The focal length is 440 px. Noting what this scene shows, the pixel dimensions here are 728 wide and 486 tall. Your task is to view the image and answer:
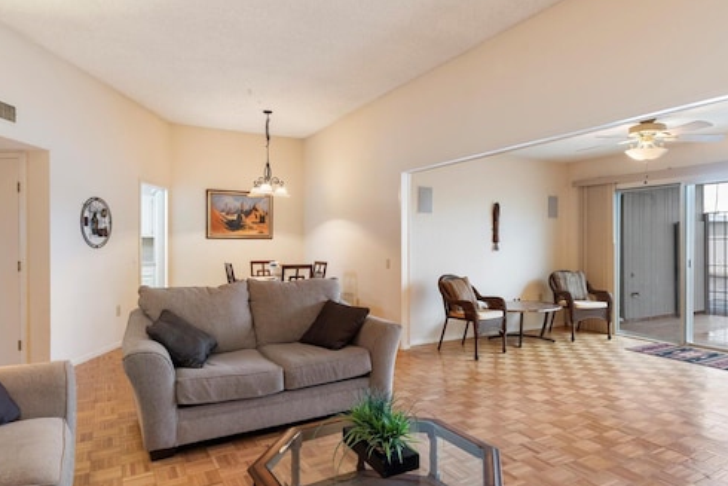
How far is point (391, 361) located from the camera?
318 cm

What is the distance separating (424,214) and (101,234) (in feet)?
12.7

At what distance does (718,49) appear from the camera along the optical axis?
2503 mm

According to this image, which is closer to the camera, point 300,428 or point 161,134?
point 300,428

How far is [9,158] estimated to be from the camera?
4170 mm

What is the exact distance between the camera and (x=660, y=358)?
16.2 feet

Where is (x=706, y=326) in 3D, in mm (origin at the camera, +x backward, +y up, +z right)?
(-6219, -1195, 4898)

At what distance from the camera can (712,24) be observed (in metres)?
2.52

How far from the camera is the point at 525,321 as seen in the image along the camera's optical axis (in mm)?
6504

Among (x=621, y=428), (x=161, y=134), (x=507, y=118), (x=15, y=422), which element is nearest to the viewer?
(x=15, y=422)

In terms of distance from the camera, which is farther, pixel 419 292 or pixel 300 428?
pixel 419 292

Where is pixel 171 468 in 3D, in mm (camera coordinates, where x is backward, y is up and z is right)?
(-2465, -1298, -1104)

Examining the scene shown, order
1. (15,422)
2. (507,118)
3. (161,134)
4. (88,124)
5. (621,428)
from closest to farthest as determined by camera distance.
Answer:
(15,422), (621,428), (507,118), (88,124), (161,134)

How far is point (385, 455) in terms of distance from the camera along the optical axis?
5.83 feet

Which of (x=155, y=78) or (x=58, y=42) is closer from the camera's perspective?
(x=58, y=42)

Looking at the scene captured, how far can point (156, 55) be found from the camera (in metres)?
4.27

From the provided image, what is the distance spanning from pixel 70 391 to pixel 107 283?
3.41m

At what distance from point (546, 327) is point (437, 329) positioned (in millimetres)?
1851

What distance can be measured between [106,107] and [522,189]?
5.65 m

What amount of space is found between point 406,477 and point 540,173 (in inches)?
235

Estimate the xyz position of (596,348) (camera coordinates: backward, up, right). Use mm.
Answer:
(-5467, -1334, 2930)

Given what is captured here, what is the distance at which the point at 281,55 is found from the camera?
4.26m

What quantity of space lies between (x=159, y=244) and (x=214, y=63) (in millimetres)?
3317
